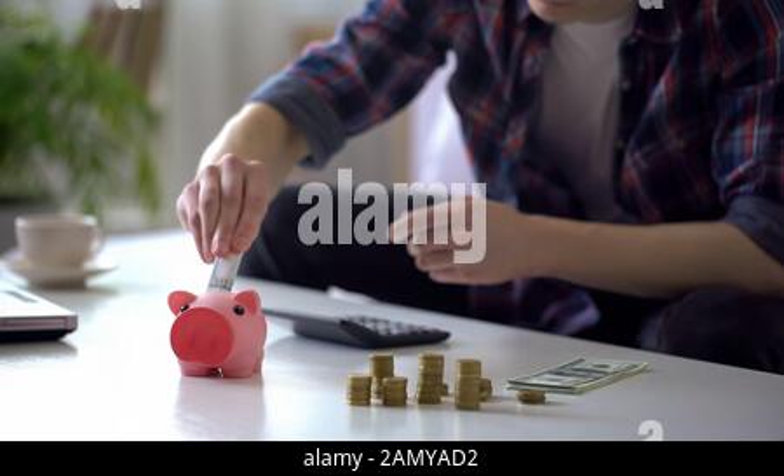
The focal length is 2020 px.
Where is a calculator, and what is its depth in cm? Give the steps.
Location: (359, 330)
Opposite edges: (265, 314), (446, 339)
Span in pixels = √((446 − 265)² + (339 − 314)²) = 183 px
Actual span ≈ 18.6 cm
Depth = focal length × actual span / span in pixels = 2020 × 18.6 / 183 = 205.3 cm
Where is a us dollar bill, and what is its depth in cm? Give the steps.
Location: (577, 375)
Opposite edges: (507, 386), (647, 367)
Span in pixels = √((647 − 507)² + (386 − 367)²) = 141 px
Actual span ≈ 13.1 cm
Depth = focal length × actual span / span in pixels = 2020 × 13.1 / 141 = 187.7 cm
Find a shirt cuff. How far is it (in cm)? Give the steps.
Location: (304, 115)
Opposite edges: (270, 79), (337, 150)
Span in pixels = √((337 − 270)² + (150 − 79)²) = 98 px
Actual span ≈ 11.6 cm
Depth = focal length × actual span / span in pixels = 2020 × 11.6 / 98 = 239.1 cm
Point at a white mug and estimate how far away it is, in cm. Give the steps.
Location: (58, 239)
Opposite edges: (16, 238), (101, 241)
Span in pixels = √((101 − 16)² + (241 − 238)²) = 85 px
Actual span ≈ 10.4 cm
Depth = focal length × actual span / span in pixels = 2020 × 10.4 / 85 = 247.2 cm
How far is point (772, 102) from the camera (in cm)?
217.6
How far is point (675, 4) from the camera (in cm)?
228.1
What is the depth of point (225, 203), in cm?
199.4
